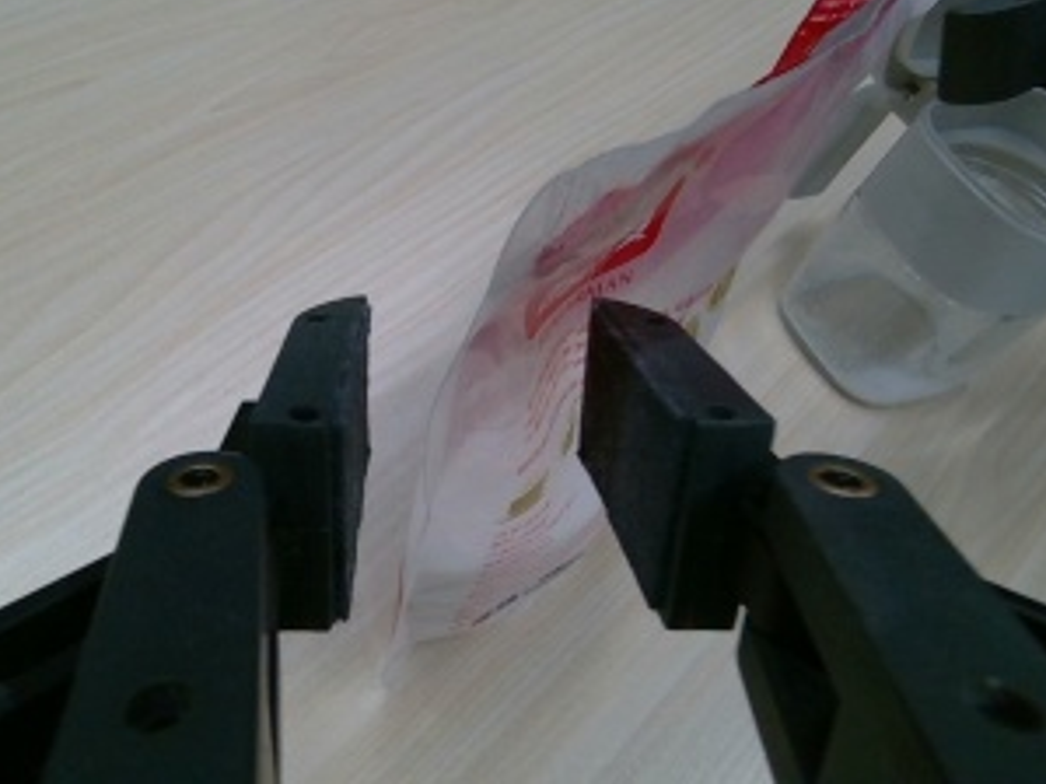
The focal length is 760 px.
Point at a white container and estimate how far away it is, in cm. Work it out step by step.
Location: (911, 285)
Edges: (889, 154), (1035, 324)
Size in the image = √((1035 − 889)² + (324 − 154)²) = 224 px
Actual size ≈ 7.8 cm
Distance = focal length × actual size ÷ size in the image = 760 × 7.8 ÷ 224 = 26.5 cm
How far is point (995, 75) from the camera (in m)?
0.15
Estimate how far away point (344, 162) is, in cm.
36.5
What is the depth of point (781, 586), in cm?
7.1
